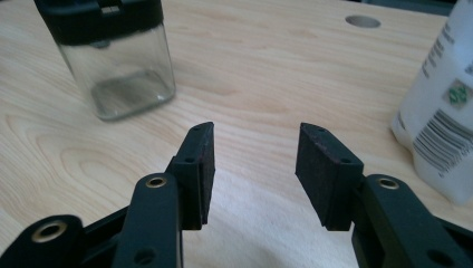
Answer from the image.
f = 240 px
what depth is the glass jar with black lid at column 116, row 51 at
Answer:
Around 16.6 centimetres.
